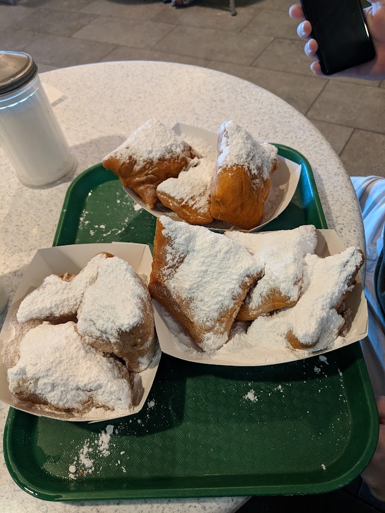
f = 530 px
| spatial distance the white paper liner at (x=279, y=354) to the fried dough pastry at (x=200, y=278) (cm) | 8.7 |
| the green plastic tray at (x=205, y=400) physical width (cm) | 29.3 |
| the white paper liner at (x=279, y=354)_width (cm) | 11.5 |
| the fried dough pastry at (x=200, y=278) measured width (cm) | 8.5 |
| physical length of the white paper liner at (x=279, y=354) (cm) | 17.0 |
